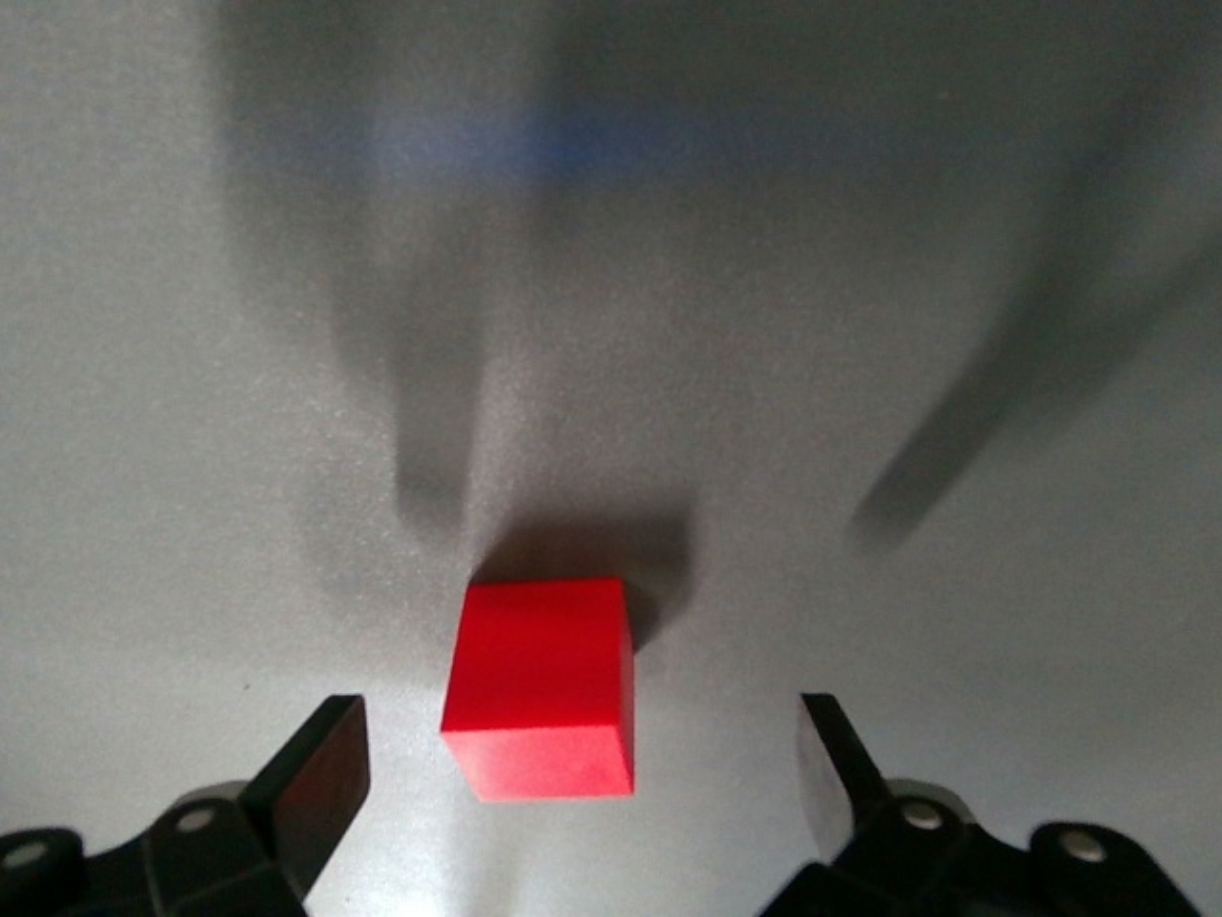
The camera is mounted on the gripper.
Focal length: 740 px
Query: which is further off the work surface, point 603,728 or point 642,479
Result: It's point 603,728.
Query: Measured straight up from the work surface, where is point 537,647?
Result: Its height is 0.015 m.
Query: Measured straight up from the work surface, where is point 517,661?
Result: Its height is 0.019 m.
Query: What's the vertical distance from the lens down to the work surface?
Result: The camera is at 0.096 m.
